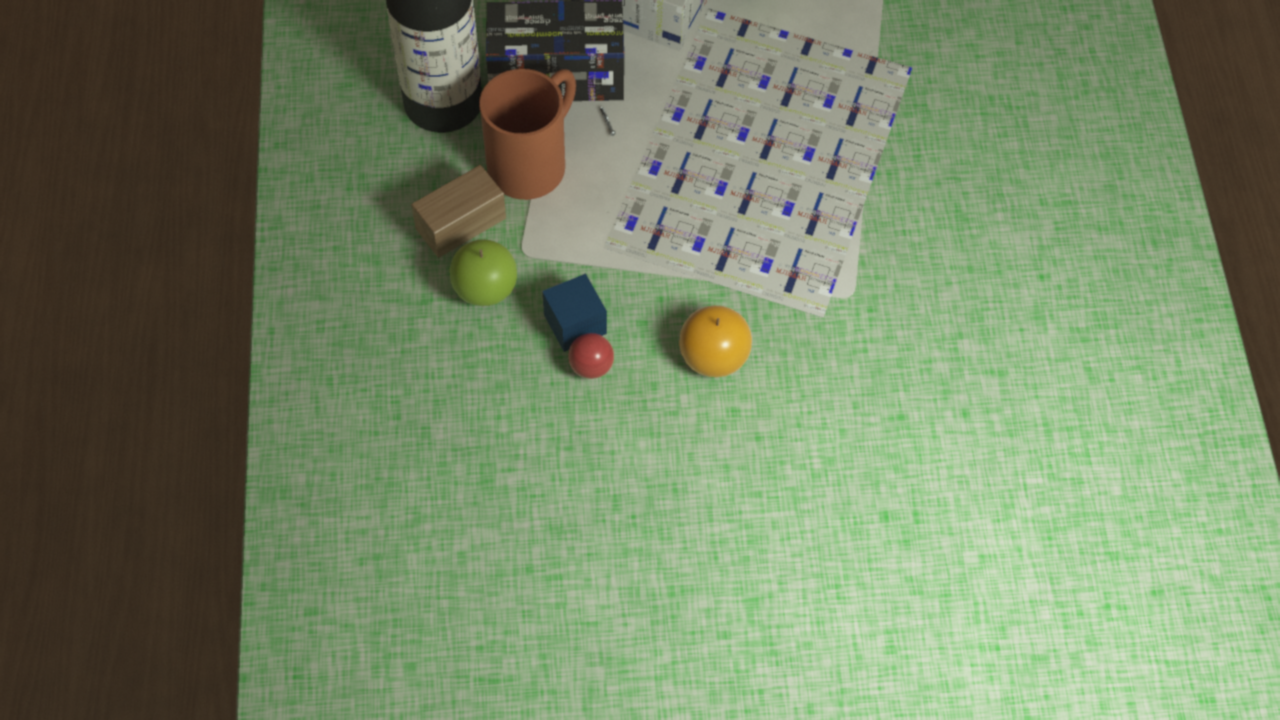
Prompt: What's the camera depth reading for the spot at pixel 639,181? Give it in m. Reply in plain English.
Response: About 1.64 m from the camera.

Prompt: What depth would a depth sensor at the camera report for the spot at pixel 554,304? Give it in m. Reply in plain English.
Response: It's roughly 1.53 m from the lens.

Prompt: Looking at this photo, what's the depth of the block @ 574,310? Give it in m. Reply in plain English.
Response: About 1.53 m.

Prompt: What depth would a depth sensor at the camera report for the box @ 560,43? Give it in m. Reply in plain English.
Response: That's 1.62 m.

